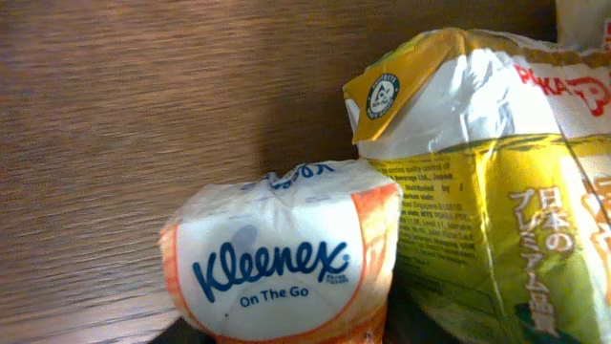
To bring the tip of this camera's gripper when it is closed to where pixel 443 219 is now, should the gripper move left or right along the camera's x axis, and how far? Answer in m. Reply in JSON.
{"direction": "right", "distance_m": 0.030}

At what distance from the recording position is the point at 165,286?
0.11m

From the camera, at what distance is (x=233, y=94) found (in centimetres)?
10.6

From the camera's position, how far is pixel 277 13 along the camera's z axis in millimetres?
105

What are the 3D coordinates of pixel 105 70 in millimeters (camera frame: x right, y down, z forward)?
(-67, -34, 102)

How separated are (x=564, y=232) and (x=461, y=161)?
21mm

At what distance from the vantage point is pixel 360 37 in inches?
4.23

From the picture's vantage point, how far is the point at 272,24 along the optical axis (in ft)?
0.34

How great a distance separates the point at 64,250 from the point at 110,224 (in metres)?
0.02

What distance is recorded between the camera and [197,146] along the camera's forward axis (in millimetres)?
106

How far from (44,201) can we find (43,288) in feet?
0.10

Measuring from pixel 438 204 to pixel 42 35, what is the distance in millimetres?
130

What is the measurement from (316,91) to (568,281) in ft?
0.27

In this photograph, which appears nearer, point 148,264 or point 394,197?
point 394,197

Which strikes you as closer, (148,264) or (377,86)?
(377,86)

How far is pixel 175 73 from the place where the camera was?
0.10 meters

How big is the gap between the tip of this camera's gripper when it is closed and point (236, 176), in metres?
0.04

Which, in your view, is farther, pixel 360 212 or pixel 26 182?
pixel 26 182

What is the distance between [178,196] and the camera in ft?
0.35

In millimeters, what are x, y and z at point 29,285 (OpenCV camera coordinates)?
(-95, 38, 105)

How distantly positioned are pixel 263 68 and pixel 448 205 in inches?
2.90

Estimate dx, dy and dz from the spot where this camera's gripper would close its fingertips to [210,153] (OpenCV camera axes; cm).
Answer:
(-3.2, -4.0, 1.1)

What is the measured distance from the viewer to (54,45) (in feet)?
0.33

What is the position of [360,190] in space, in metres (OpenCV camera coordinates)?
(0.011, 0.004, 0.064)
